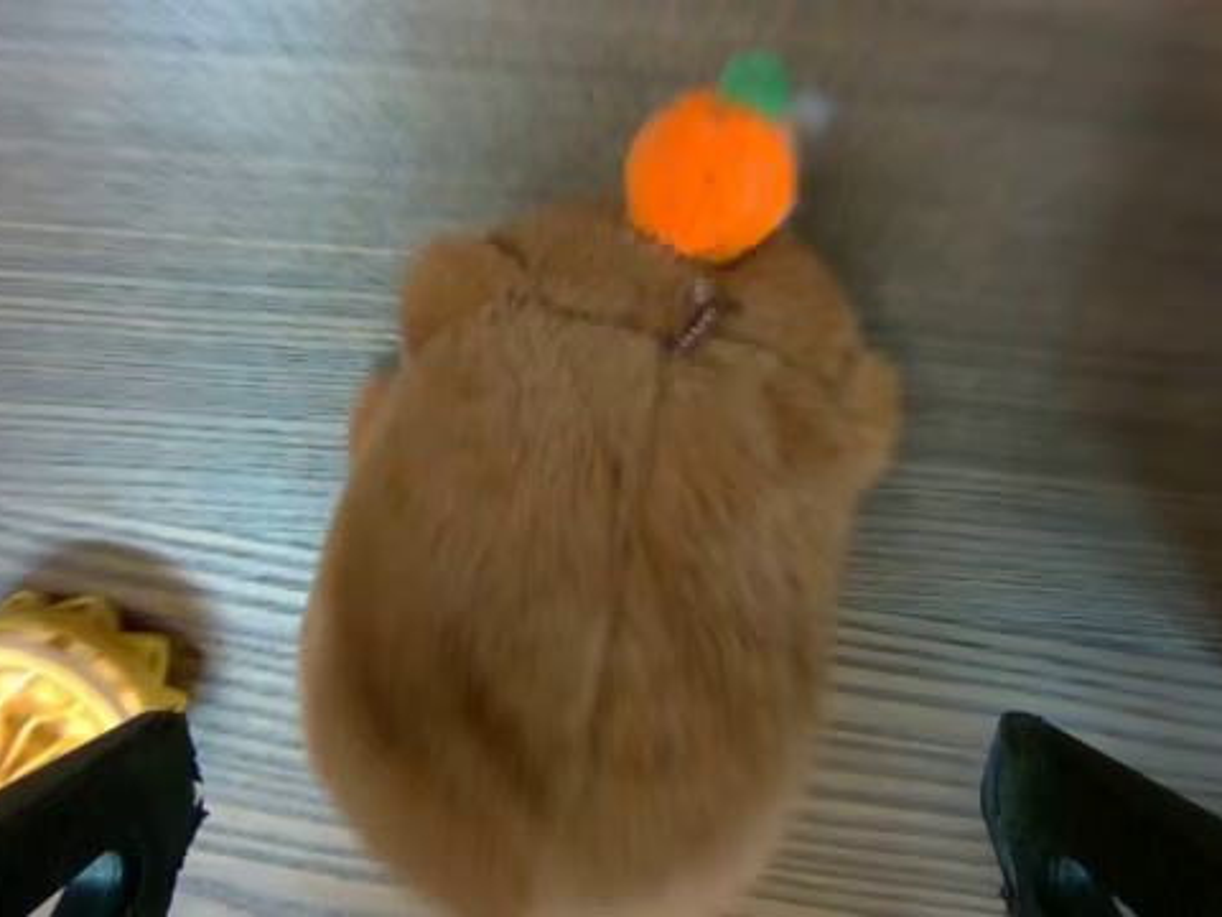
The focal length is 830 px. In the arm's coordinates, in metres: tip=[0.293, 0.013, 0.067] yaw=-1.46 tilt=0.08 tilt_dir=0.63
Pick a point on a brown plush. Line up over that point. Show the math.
Brown plush: pixel (625, 431)
Where the gripper would land: (587, 752)
Gap right in the image ≈ 0.003 m
Gap up in the image ≈ 0.034 m
Image right, in the arm's axes = (cos(yaw), sin(yaw)) = (cos(-1.46), sin(-1.46)) = (0.111, -0.994)
Image up, in the arm's axes = (-sin(yaw), cos(yaw)) = (0.994, 0.111)
Move = gap right × image right + gap up × image up = 0.003 × (0.111, -0.994) + 0.034 × (0.994, 0.111) = (0.034, 0.001) m
Target = tip + move = (0.293, 0.013) + (0.034, 0.001) = (0.327, 0.014) m
Distance to move = √(0.034² + 0.001²) = 0.034 m
Lined up already (within 0.02 m)? 0.034 ≥ 0.02, so no
